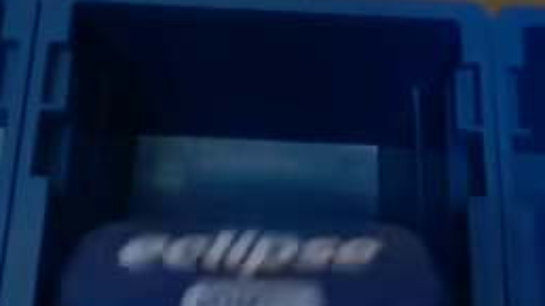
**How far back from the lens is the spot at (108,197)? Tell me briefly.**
About 18.8 cm.

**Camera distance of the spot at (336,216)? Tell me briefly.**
The camera is 21.9 cm from the spot at (336,216).

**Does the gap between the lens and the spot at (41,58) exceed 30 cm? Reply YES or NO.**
NO.

